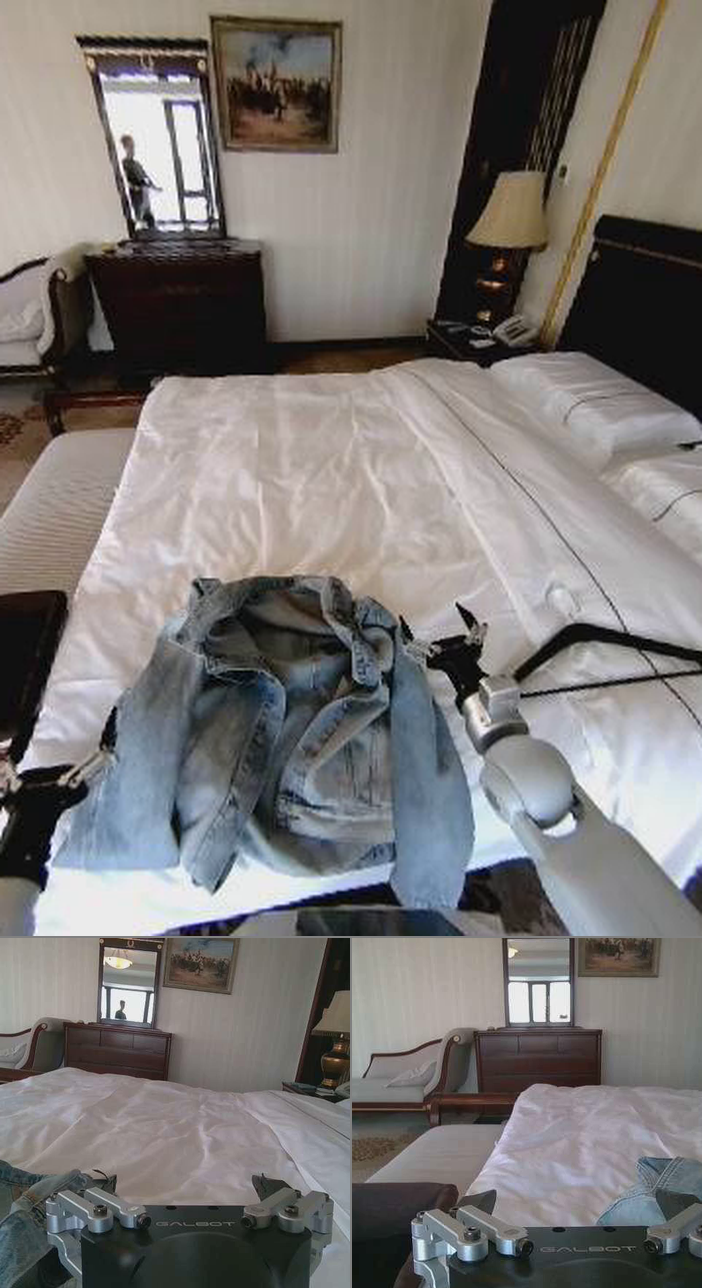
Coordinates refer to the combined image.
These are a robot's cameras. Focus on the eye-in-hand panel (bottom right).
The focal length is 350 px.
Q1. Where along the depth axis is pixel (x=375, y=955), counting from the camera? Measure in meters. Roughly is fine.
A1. 3.55 m.

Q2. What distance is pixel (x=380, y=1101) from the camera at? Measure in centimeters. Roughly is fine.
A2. 313 cm.

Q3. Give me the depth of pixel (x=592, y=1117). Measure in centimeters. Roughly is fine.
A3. 120 cm.

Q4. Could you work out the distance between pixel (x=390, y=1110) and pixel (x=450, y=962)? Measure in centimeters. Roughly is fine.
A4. 157 cm.

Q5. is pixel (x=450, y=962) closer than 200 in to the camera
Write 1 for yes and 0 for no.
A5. 1

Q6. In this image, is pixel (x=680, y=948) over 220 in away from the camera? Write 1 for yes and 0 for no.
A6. 0

